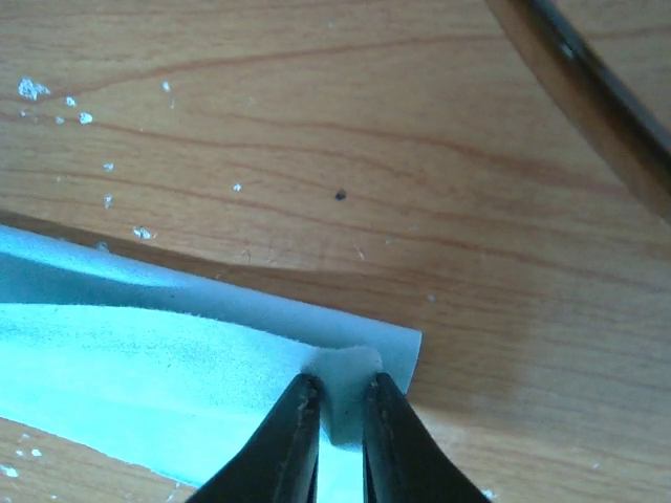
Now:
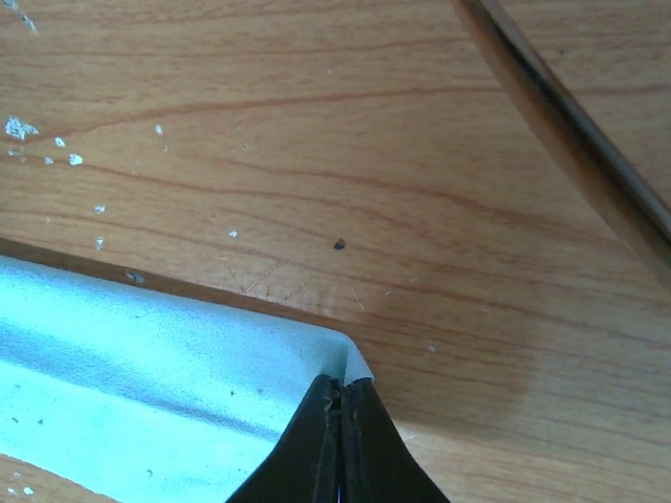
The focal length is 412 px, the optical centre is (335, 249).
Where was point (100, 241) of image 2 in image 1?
[108, 198]
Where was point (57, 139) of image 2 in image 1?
[68, 99]
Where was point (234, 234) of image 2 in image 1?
[238, 187]
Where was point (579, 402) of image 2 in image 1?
[576, 349]
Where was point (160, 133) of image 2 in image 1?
[168, 90]
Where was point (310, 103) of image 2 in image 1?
[312, 55]
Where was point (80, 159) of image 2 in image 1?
[90, 118]
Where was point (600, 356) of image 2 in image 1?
[596, 301]
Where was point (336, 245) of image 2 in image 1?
[337, 196]
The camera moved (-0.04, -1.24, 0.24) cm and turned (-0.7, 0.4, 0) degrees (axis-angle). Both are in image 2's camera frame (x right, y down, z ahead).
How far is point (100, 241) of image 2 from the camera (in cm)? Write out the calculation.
Match in image 1: (108, 198)
Lens distortion: small
With the camera's turn undone = (108, 198) rotated by (0.7, -0.4, 0) degrees = (104, 193)
Shift in y = 193 - 241 = -48 px
Pixels from centre = 193 - 249 = -56 px
Depth = (focal length * move down - pixels from centre * move ahead) / shift = (412 * (-1.24) - (-56) * 0.24) / (-48) = (-510.88 - (-13.44)) / (-48) = -497.44 / (-48) = 10.4 cm
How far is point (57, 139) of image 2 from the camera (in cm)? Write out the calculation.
Match in image 1: (68, 99)
Lens distortion: small
With the camera's turn undone = (68, 99) rotated by (0.7, -0.4, 0) degrees = (63, 93)
Shift in y = 93 - 139 = -46 px
Pixels from centre = 93 - 249 = -156 px
Depth = (focal length * move down - pixels from centre * move ahead) / shift = (412 * (-1.24) - (-156) * 0.24) / (-46) = (-510.88 - (-37.44)) / (-46) = -473.44 / (-46) = 10.3 cm
